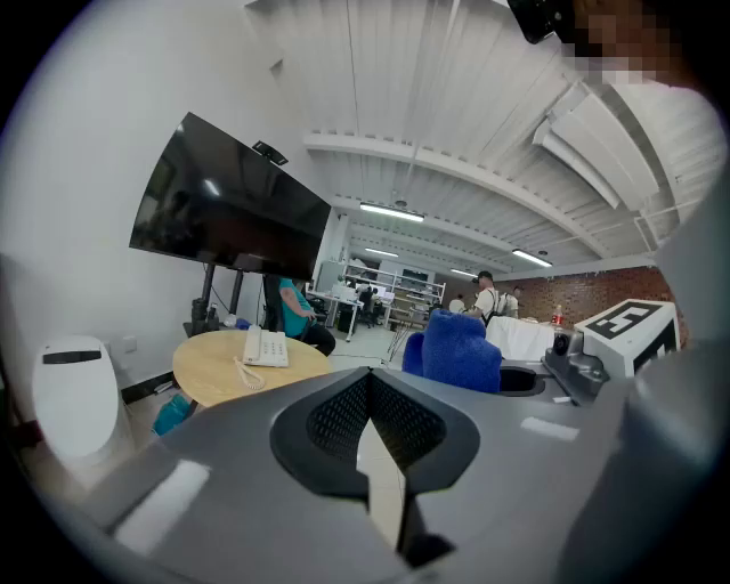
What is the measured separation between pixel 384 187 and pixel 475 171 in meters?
1.592

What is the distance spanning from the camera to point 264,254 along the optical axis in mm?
1015

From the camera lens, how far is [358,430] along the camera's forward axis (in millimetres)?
84

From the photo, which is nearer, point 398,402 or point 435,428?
point 435,428

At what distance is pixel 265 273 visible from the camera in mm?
1050

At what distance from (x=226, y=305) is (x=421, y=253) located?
14.144 ft

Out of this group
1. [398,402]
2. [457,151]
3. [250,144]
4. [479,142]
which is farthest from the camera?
[457,151]

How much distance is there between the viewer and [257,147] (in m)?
0.810

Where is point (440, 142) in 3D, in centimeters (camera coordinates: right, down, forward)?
(86.3, -168.9, 159.0)

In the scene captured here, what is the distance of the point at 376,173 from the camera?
254.3cm

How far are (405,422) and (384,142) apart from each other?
2539 mm

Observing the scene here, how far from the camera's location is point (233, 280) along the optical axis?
4.573 feet

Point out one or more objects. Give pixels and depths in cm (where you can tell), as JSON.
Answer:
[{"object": "telephone", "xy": [266, 348], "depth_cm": 57.9}, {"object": "table", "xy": [211, 372]}]

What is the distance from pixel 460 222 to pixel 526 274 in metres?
2.425

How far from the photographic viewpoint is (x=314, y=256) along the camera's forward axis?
1401 mm

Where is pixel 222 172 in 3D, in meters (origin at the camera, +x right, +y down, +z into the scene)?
(-0.766, -0.597, 0.653)

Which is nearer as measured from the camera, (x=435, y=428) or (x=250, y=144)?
(x=435, y=428)

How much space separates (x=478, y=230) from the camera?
333.8cm
